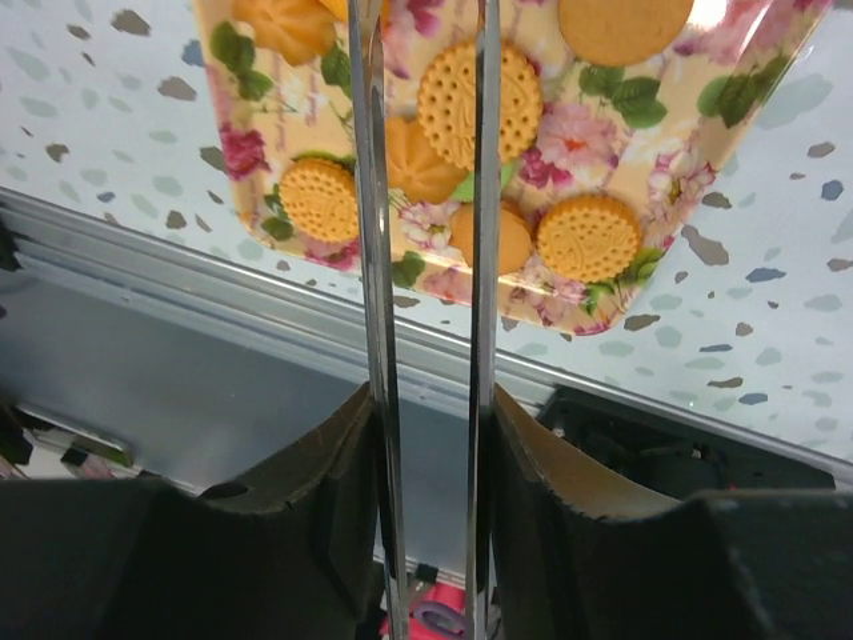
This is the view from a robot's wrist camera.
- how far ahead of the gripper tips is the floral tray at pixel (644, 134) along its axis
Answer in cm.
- 11.2 cm
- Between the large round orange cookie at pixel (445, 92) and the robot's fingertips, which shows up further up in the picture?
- The large round orange cookie at pixel (445, 92)
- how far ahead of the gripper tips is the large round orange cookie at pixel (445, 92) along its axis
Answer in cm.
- 11.2 cm
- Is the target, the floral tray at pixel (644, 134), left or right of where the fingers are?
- Right
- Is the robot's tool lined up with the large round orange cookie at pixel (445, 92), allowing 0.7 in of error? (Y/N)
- N
